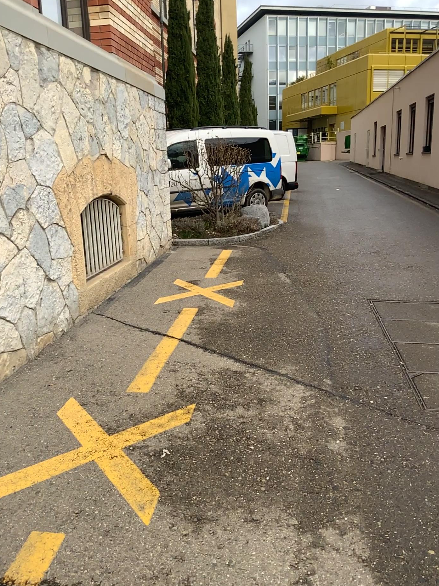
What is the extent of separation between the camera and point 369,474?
7.88 ft

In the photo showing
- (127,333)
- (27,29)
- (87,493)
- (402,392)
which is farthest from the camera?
(127,333)

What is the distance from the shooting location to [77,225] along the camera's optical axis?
4.46 metres

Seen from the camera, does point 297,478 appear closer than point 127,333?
Yes

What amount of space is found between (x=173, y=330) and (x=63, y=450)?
1.81m

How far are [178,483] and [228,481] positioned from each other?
232 millimetres

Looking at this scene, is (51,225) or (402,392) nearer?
(402,392)

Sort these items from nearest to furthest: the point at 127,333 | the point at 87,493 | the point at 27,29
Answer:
the point at 87,493 < the point at 27,29 < the point at 127,333

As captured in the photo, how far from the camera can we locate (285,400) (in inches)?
123

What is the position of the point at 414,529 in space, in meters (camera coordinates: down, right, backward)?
(0.95, 0.79, -2.07)

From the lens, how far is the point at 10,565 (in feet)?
6.32

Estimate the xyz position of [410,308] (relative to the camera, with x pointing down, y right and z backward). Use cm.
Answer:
(15, 177, -475)

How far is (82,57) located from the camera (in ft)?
14.1

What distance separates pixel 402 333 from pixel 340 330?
499mm

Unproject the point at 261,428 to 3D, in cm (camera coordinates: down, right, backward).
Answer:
(74, 23, -279)

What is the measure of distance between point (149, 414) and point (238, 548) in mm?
1129

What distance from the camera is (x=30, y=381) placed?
11.2 ft

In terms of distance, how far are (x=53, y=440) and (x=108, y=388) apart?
0.64m

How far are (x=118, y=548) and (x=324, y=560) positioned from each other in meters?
0.79

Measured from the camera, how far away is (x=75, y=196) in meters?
4.42

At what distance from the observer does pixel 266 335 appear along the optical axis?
4197mm

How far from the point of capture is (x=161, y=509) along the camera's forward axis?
219cm

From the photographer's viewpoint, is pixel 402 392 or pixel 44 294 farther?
pixel 44 294
